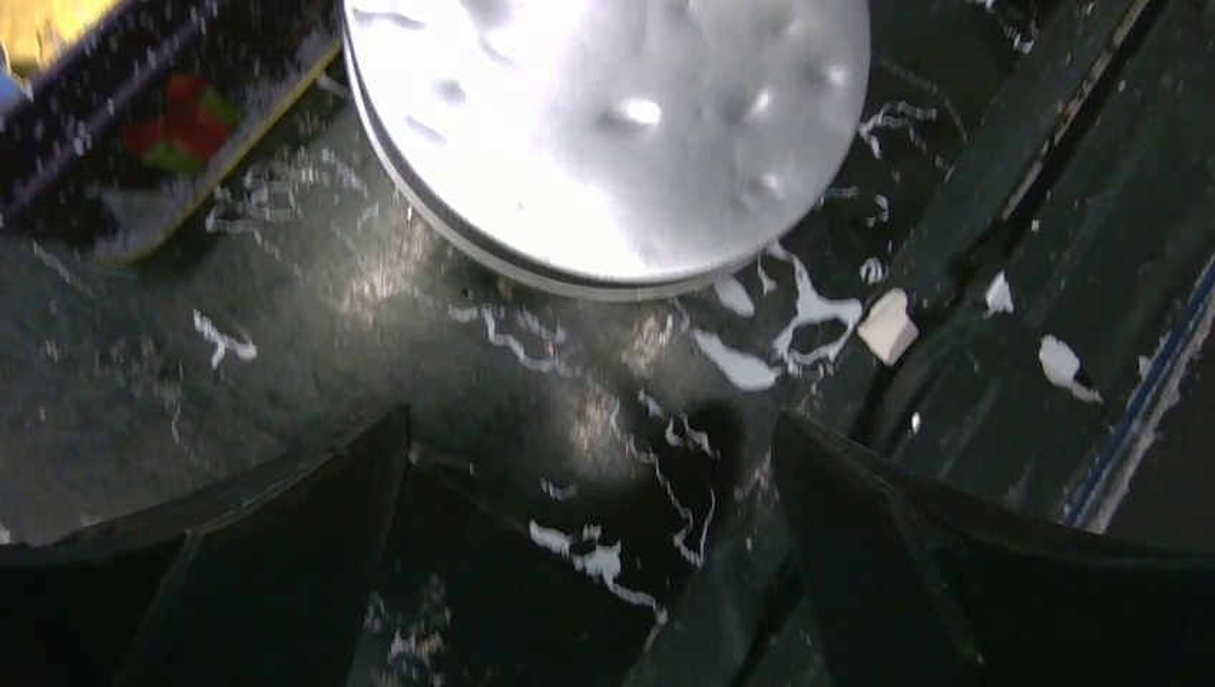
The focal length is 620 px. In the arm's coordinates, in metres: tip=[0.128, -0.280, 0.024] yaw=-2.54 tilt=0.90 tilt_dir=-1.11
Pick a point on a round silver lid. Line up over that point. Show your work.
Round silver lid: pixel (626, 129)
Spot straight below the gripper: (579, 418)
Gap right in the image ≈ -0.003 m
Gap up in the image ≈ 0.050 m
Image right, in the arm's axes = (cos(yaw), sin(yaw)) = (cos(-2.54), sin(-2.54)) = (-0.824, -0.566)
Image up, in the arm's axes = (-sin(yaw), cos(yaw)) = (0.566, -0.824)
Move = gap right × image right + gap up × image up = -0.003 × (-0.824, -0.566) + 0.050 × (0.566, -0.824) = (0.031, -0.040) m
New position = tip + move = (0.128, -0.280) + (0.031, -0.040) = (0.159, -0.320) m
Length of the move = √(0.031² + (-0.040)²) = 0.051 m
Lined up to begin with (within 0.02 m)? 0.051 ≥ 0.02, so no
